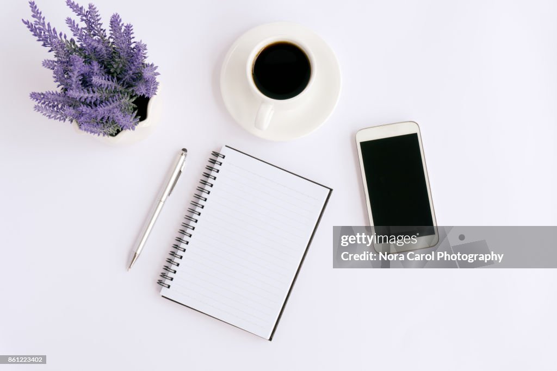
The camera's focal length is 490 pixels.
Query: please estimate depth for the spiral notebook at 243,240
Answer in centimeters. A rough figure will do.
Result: roughly 54 cm
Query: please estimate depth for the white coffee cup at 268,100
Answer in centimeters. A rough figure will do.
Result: roughly 48 cm
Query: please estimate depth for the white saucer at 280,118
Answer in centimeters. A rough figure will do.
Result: roughly 53 cm
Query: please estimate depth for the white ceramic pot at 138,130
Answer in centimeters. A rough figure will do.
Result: roughly 51 cm
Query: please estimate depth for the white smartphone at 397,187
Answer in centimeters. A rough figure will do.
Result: roughly 55 cm
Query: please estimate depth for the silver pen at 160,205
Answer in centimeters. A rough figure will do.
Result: roughly 53 cm
